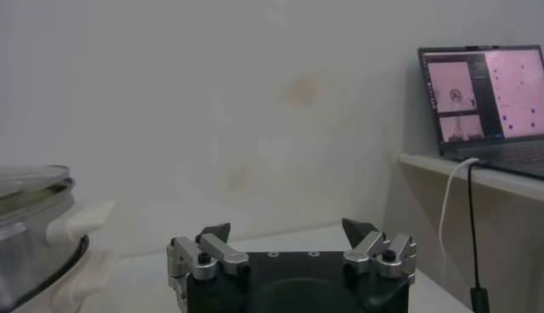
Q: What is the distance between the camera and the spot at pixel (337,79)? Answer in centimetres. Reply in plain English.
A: Somewhere near 63.9 centimetres.
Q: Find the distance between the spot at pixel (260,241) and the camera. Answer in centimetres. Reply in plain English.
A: Its depth is about 61.2 centimetres.
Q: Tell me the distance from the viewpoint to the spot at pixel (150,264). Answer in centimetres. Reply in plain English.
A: The depth is 54.8 centimetres.
